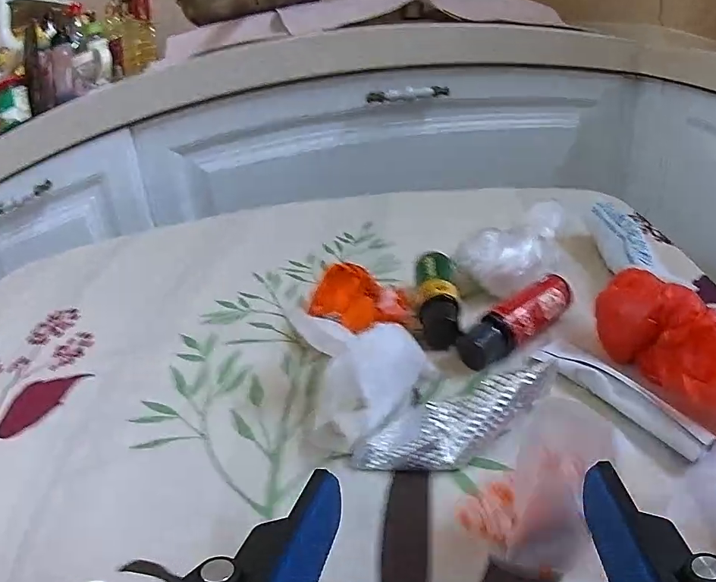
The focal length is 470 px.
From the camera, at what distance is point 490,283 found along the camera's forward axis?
24.9 cm

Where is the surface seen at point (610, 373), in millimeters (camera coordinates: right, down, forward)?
(107, 34, 175)

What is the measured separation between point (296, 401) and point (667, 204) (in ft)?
2.372

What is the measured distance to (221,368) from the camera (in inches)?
9.46

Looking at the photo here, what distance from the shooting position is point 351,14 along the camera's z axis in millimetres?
606

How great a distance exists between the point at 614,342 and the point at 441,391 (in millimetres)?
84

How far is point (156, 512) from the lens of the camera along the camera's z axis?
163mm

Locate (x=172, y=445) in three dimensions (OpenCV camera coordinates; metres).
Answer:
(-0.089, 0.066, 0.195)

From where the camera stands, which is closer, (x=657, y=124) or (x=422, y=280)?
(x=422, y=280)

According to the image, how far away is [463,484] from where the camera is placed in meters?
0.155

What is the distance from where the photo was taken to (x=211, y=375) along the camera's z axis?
0.775 ft

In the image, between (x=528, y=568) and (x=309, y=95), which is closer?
(x=528, y=568)

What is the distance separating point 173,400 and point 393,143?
52.4 centimetres

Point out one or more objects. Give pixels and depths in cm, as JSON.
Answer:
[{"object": "floral-clothed worktop", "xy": [76, 443], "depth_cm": 20.5}]

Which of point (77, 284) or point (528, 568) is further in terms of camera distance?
point (77, 284)

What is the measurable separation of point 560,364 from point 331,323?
105 millimetres

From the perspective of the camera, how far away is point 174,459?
0.187 metres

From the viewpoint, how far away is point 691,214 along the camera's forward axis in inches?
23.49
